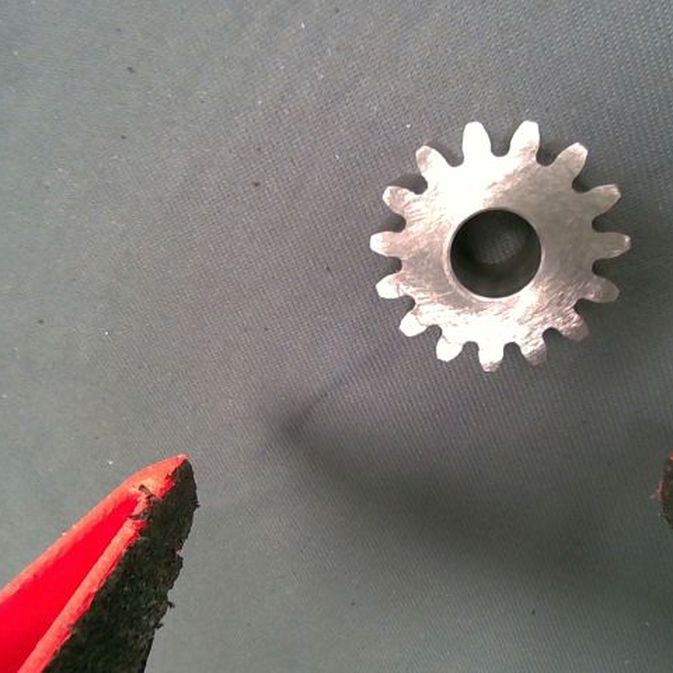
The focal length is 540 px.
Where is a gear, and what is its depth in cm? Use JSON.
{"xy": [526, 188], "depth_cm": 8.6}
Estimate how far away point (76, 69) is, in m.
0.108
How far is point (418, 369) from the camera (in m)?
0.121
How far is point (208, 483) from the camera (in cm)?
14.1
